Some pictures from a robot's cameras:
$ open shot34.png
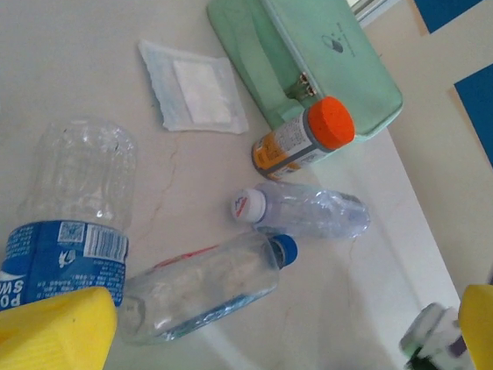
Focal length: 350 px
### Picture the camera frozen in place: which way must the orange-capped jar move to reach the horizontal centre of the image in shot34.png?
left

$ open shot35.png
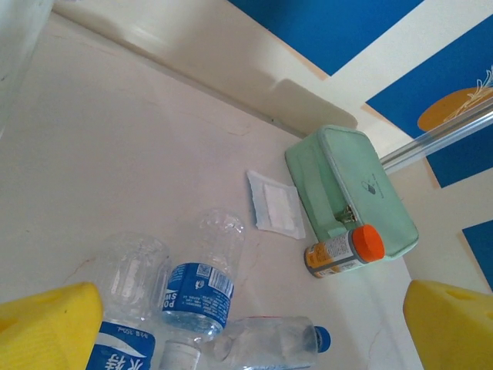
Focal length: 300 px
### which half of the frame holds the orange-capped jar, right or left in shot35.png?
right

